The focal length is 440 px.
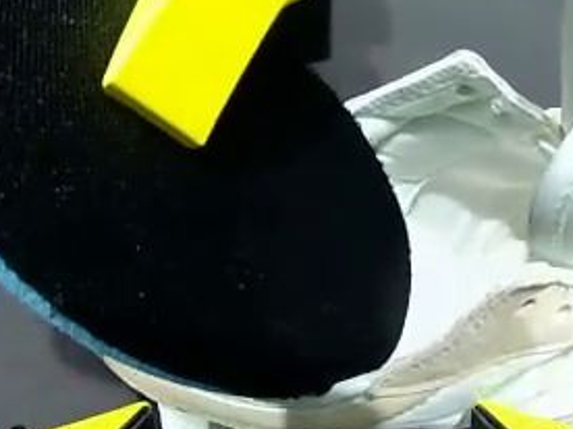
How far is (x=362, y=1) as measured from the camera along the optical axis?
33.6 cm

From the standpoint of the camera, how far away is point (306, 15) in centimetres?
32.7

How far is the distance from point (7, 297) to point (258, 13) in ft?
0.74

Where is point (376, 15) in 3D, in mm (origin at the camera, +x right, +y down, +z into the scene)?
(69, -160, 321)

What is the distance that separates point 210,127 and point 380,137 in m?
0.08

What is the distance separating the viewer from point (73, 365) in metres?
0.19

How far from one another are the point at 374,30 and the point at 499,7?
0.13m

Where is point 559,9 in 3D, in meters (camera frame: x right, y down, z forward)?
(0.253, -0.203, 0.328)

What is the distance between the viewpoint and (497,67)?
279mm

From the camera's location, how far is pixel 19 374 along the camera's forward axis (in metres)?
0.19

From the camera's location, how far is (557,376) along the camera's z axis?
114mm

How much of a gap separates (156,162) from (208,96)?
14 millimetres

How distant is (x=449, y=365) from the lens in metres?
0.09

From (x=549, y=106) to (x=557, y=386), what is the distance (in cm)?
21.3

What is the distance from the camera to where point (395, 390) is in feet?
0.32

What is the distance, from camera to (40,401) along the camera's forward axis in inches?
7.18

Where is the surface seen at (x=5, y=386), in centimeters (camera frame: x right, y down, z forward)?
(-15.2, 8.7, 18.7)
